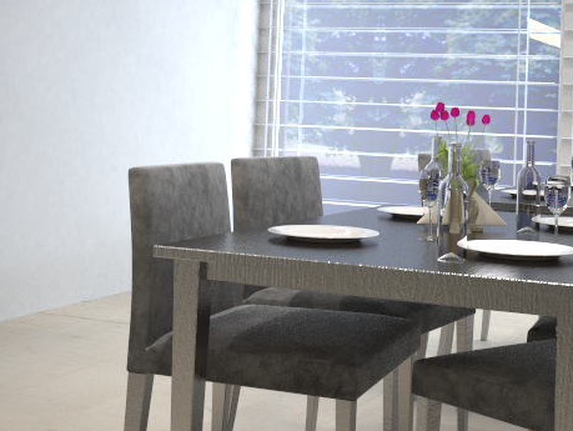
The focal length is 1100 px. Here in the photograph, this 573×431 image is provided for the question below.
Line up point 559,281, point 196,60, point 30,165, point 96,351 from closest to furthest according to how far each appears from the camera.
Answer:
point 559,281 < point 96,351 < point 30,165 < point 196,60

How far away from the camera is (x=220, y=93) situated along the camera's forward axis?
6.00 m

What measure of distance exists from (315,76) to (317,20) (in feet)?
1.13

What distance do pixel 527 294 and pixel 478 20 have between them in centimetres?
434

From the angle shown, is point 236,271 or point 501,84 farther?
point 501,84

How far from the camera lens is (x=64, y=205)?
487 cm

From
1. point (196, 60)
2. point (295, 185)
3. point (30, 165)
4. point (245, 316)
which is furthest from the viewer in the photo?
point (196, 60)

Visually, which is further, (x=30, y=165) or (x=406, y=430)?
(x=30, y=165)

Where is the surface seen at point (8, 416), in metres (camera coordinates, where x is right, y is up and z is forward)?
(-0.77, -0.55, 3.23)

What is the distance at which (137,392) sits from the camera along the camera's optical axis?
214 centimetres

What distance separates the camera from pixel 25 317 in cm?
465

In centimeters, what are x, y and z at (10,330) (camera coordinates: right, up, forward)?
(-105, -43, 440)

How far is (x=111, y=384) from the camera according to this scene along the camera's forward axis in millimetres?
3619

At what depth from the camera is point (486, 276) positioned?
1723 mm

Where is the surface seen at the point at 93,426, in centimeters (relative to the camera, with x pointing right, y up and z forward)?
(-52, -57, 316)

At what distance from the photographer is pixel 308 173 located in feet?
9.61

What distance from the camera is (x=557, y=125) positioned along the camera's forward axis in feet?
18.8

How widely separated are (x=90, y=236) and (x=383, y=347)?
3121mm

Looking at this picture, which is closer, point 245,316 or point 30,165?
point 245,316

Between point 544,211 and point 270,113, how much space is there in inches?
133

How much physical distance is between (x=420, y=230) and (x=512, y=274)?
2.05ft

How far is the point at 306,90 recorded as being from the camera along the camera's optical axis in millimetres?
6342

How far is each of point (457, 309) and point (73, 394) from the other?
134 centimetres
